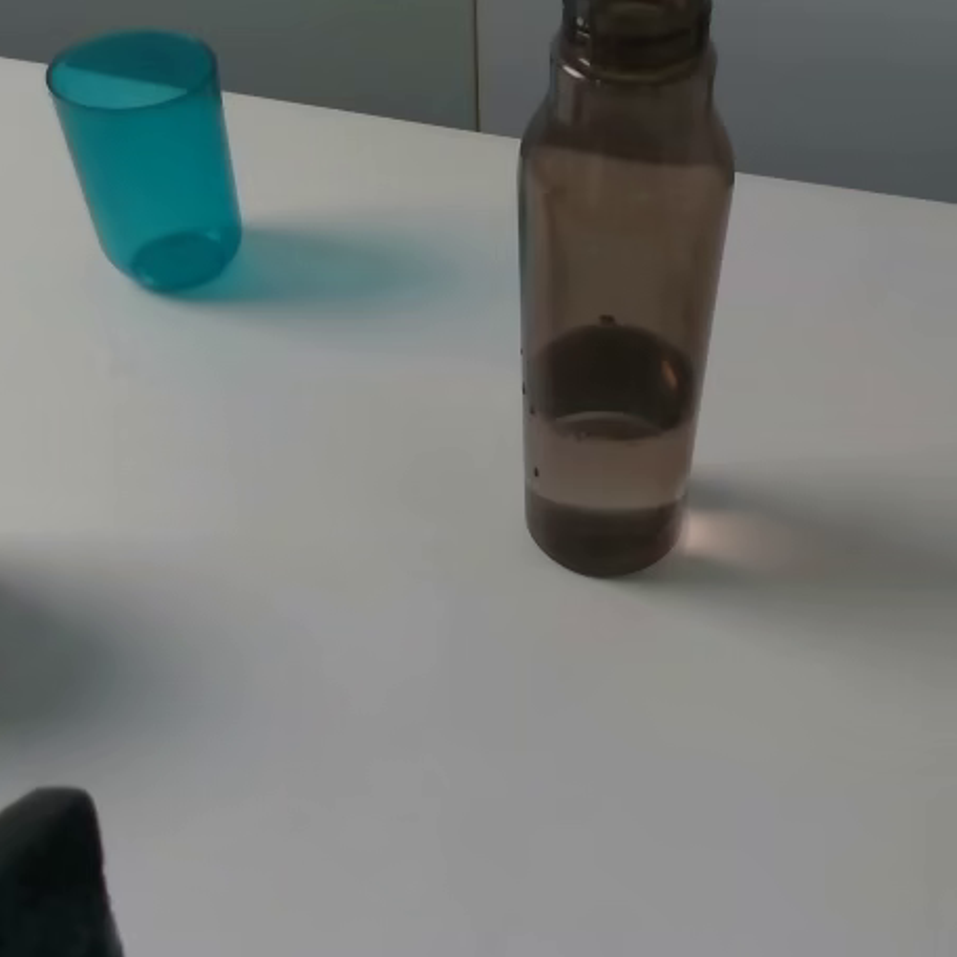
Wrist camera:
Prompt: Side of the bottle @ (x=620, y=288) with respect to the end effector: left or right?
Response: right

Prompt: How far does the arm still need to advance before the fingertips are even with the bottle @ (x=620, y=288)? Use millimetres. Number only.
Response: 267

